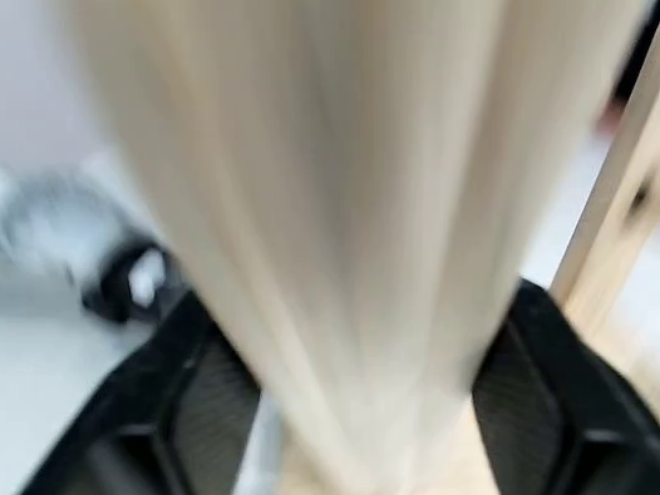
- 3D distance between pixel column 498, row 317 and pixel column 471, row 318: 0.5 cm
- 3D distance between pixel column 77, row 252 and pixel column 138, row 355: 22.0 cm
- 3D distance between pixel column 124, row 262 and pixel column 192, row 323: 21.4 cm
